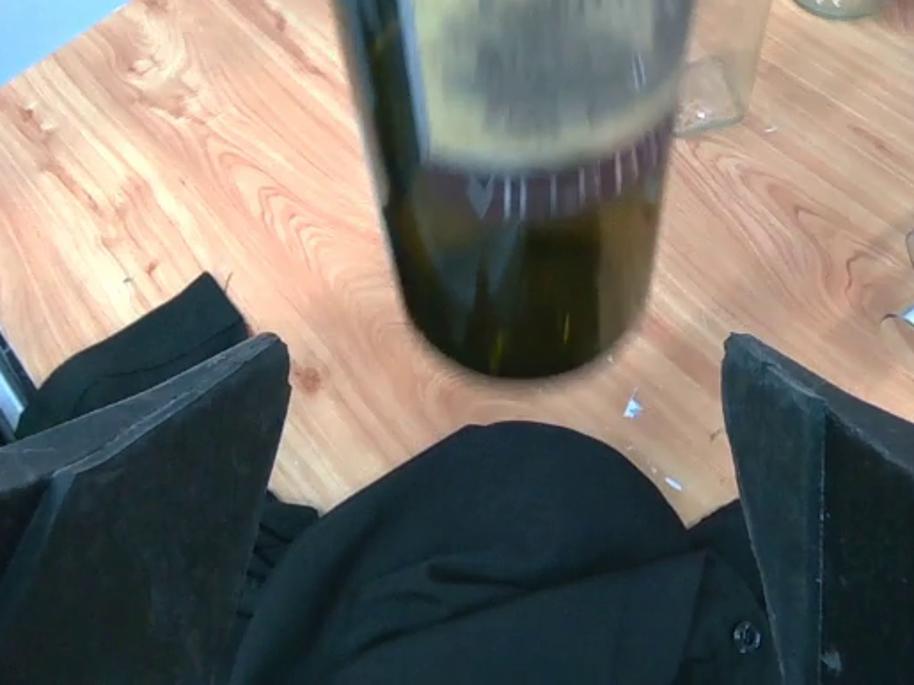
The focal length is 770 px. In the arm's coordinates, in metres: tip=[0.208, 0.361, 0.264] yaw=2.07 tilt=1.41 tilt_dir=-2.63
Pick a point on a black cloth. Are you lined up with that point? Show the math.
Black cloth: pixel (512, 568)
Spot straight below the gripper: (569, 548)
Error right in the picture: about -0.024 m
Error up in the picture: about -0.009 m
Picture right, in the arm's axes = (cos(yaw), sin(yaw)) = (cos(2.07), sin(2.07)) = (-0.479, 0.878)
Picture up, in the arm's axes = (-sin(yaw), cos(yaw)) = (-0.878, -0.479)
Move = error right * picture right + error up * picture up = -0.024 * (-0.479, 0.878) + (-0.009) * (-0.878, -0.479) = (0.019, -0.017) m
Goal = tip + move = (0.208, 0.361) + (0.019, -0.017) = (0.227, 0.344) m
Length of the move = sqrt(0.019^2 + (-0.017)^2) = 0.025 m
Lined up (within 0.02 m)? 0.025 >= 0.02, so no
